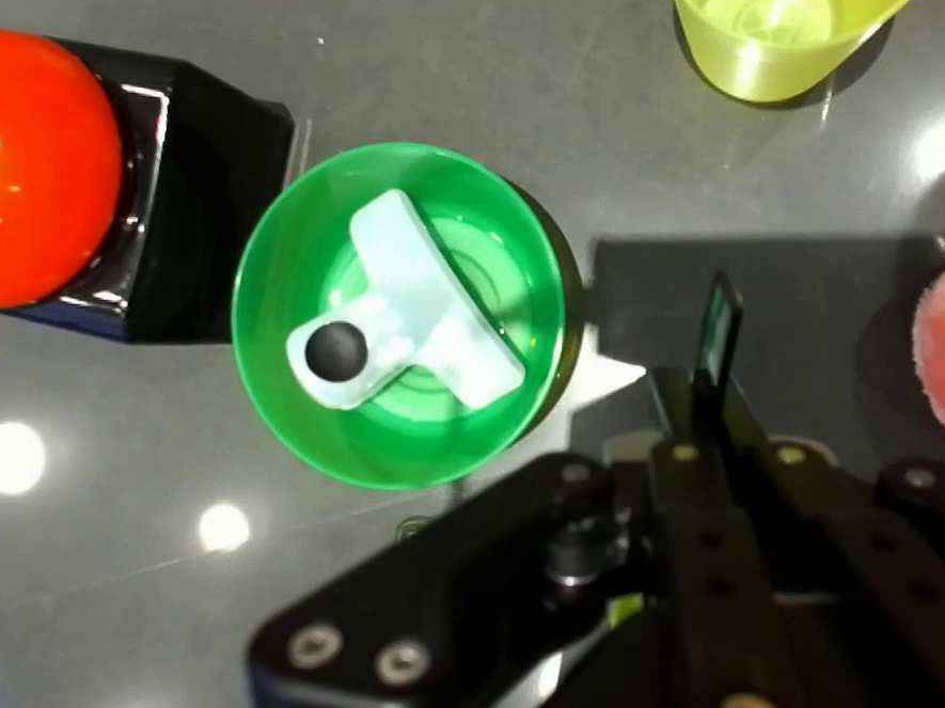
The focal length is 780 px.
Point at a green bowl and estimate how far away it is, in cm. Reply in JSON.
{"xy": [406, 442], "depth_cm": 30.5}
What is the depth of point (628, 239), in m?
0.30
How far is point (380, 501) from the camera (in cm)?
32.3
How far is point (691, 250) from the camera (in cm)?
30.1
